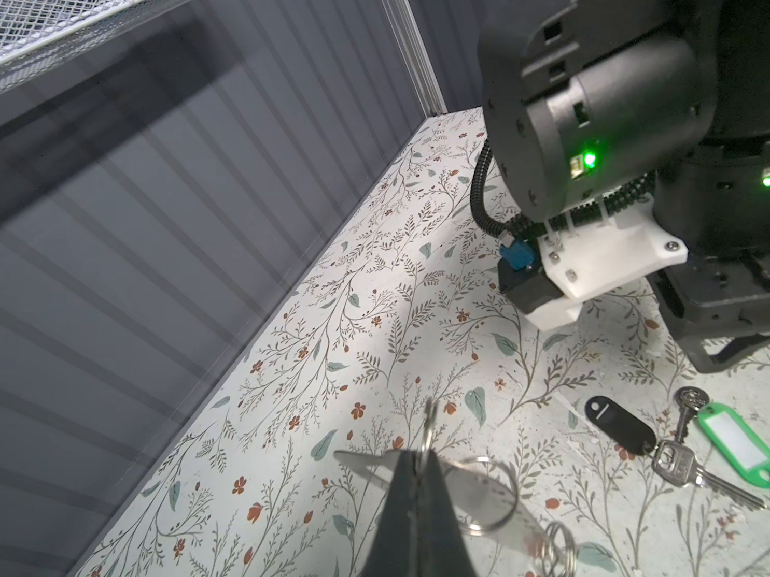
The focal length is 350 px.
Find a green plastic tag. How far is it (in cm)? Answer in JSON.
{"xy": [738, 442], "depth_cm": 21.9}
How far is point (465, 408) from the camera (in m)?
0.312
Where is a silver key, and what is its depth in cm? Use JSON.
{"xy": [676, 466], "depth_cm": 22.5}
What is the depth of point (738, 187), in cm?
14.2
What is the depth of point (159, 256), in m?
0.450
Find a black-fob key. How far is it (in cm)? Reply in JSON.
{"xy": [617, 422], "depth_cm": 25.4}
